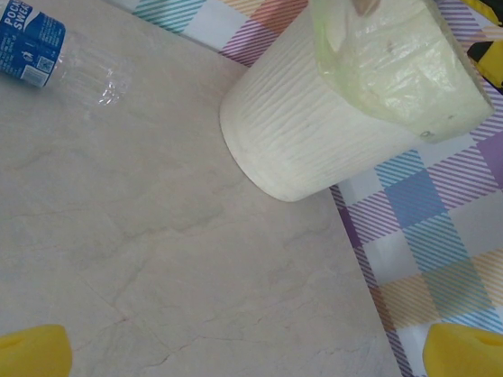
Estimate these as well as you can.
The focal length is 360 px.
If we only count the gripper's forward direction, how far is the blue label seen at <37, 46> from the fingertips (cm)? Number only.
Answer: 26.9
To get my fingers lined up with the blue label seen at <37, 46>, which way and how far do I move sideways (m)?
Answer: left 0.180
